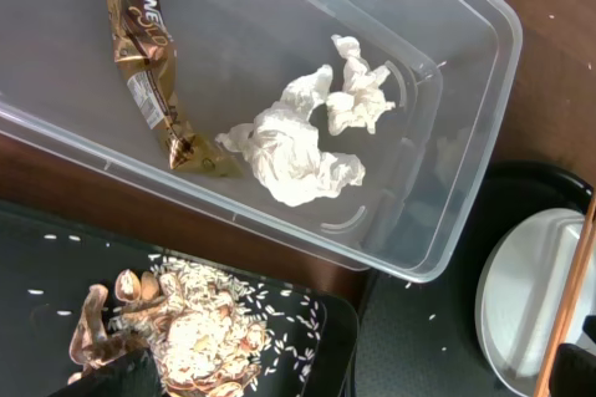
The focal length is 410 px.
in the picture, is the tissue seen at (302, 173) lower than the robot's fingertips no
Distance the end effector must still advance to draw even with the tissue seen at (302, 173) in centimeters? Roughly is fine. 18
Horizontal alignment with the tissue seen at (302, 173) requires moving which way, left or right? left
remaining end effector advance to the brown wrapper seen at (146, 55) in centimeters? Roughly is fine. 18
